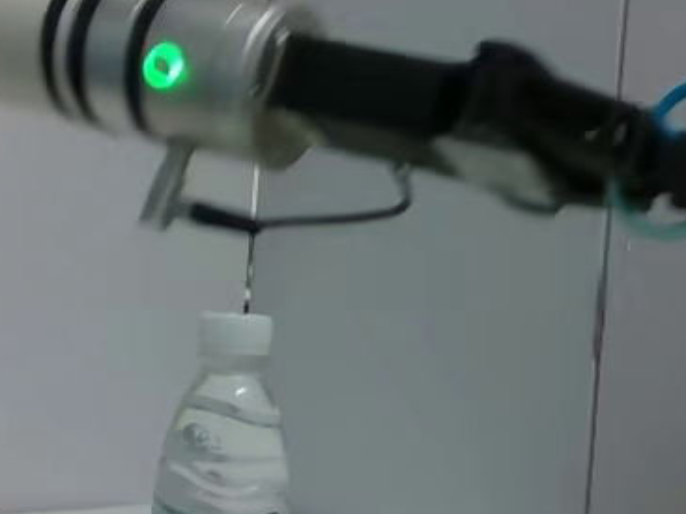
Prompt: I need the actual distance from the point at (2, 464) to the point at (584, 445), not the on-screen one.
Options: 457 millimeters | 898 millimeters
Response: 457 millimeters

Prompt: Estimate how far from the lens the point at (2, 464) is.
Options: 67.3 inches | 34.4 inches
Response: 34.4 inches

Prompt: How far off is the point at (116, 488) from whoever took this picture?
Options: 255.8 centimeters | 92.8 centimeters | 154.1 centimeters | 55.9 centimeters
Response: 92.8 centimeters

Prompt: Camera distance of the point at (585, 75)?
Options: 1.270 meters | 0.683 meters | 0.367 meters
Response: 0.683 meters

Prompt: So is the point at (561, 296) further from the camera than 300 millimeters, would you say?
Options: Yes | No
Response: Yes

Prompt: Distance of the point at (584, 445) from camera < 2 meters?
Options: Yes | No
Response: Yes

